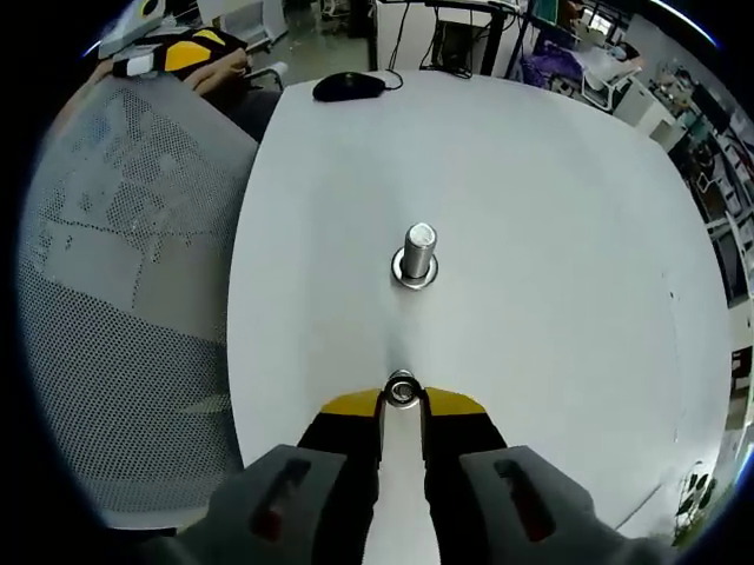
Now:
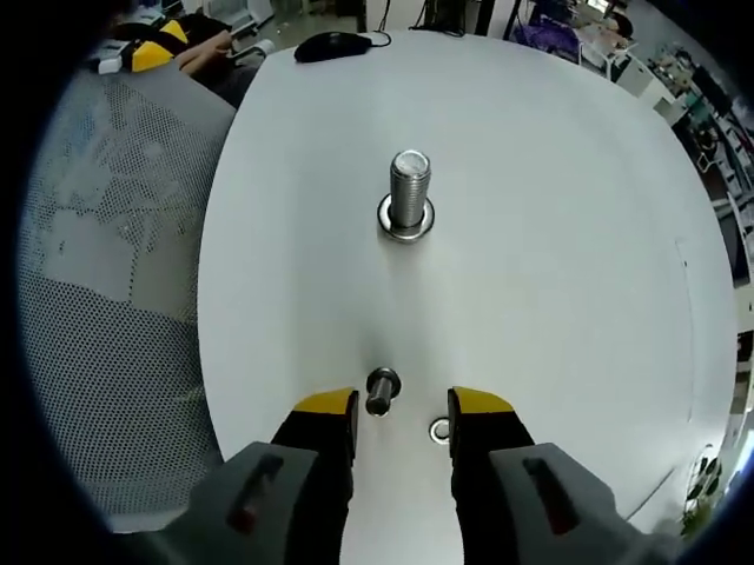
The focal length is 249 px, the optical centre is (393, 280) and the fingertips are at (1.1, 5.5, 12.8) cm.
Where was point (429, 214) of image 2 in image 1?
[433, 267]
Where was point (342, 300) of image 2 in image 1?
[360, 333]
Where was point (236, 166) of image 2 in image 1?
[260, 205]
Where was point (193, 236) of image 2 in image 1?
[219, 265]
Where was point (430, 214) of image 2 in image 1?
[434, 267]
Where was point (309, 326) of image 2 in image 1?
[331, 351]
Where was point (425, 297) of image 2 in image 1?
[429, 334]
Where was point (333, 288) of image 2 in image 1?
[353, 324]
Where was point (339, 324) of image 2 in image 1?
[358, 351]
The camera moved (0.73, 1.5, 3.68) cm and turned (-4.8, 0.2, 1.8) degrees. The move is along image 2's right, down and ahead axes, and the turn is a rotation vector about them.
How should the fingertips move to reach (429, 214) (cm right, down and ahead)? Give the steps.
Match in image 1: (433, 267)
Lens distortion: small
With the camera's turn undone = (433, 267) rotated by (4.8, -0.2, -1.8) degrees = (432, 245)
Parallax in y = 245 − 214 = 31 px
Pixels from centre = 245 − 280 = -35 px
Depth = (focal length × move down − pixels from centre × move ahead) ÷ parallax = (249 × 1.5 − (-35) × 3.68) ÷ 31 = (373.5 − (-128.8)) ÷ 31 = 502.3 ÷ 31 = 16.2 cm
Right of the camera = (x − centre x) × depth ÷ focal length = (429 − 393) × 16.2 ÷ 249 = 2.3 cm
Down from the camera = (y − centre y) × depth ÷ focal length = (214 − 280) × 16.2 ÷ 249 = -4.3 cm
From the fingertips = (right, down, depth) − fingertips = (2.3, -4.3, 16.2) − (1.1, 5.5, 12.8) = (1.2, -9.8, 3.4) cm
Between the fingers? no
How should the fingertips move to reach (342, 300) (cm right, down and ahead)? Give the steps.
Match in image 1: (360, 333)
Lens distortion: small
With the camera's turn undone = (360, 333) rotated by (4.8, -0.2, -1.8) degrees = (361, 313)
Parallax in x = 361 − 342 = 19 px
Pixels from centre = 361 − 393 = -32 px
Depth = (focal length × move right − pixels from centre × move ahead) ÷ parallax = (249 × 0.73 − (-32) × 3.68) ÷ 19 = (181.77 − (-117.76)) ÷ 19 = 299.53 ÷ 19 = 15.8 cm
Right of the camera = (x − centre x) × depth ÷ focal length = (342 − 393) × 15.8 ÷ 249 = -3.2 cm
Down from the camera = (y − centre y) × depth ÷ focal length = (300 − 280) × 15.8 ÷ 249 = 1.3 cm
From the fingertips = (right, down, depth) − fingertips = (-3.2, 1.3, 15.8) − (1.1, 5.5, 12.8) = (-4.3, -4.2, 3.0) cm
Between the fingers? no
